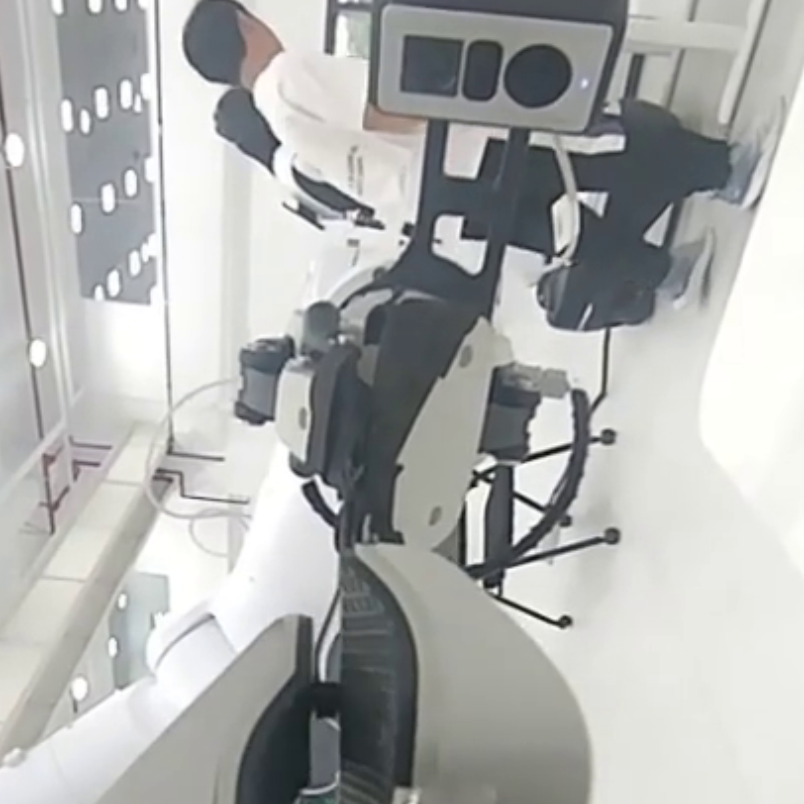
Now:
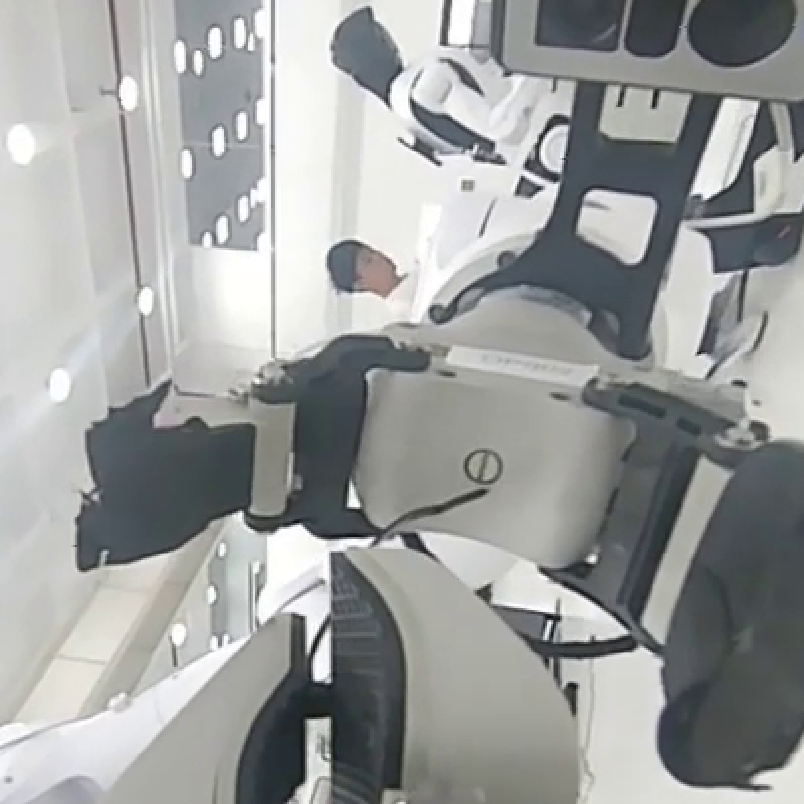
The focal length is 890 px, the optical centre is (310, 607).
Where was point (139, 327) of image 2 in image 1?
[31, 379]
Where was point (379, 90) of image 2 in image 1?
[262, 157]
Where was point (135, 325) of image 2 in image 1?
[27, 377]
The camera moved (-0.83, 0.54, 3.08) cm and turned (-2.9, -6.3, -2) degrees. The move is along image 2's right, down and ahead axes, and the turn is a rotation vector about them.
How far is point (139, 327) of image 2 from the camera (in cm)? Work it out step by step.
Same point in image 1: (31, 379)
Lens distortion: small
Without the rotation = (31, 379) rotated by (2.9, 6.3, 2) degrees = (141, 329)
Parallax in x = 141 - 139 = 2 px, too small to triangulate
Depth: about 760.0 cm
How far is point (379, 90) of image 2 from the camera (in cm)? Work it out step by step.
Same point in image 1: (262, 157)
Lens distortion: small
Without the rotation = (262, 157) rotated by (2.9, 6.3, 2) degrees = (377, 99)
Parallax in y = 99 - 90 = 9 px, too small to triangulate
Depth: about 280.6 cm
